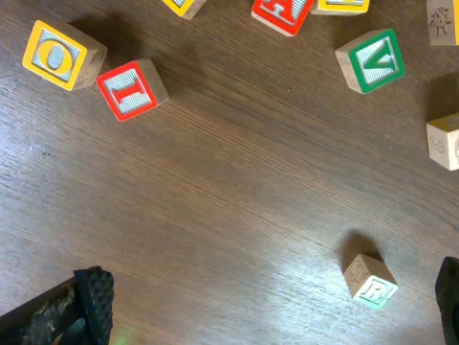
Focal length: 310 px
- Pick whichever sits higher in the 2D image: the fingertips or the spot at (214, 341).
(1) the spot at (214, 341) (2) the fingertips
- (2) the fingertips
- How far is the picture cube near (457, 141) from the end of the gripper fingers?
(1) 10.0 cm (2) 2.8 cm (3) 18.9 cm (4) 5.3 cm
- (3) 18.9 cm
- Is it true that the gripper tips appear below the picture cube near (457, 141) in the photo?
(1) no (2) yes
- (2) yes
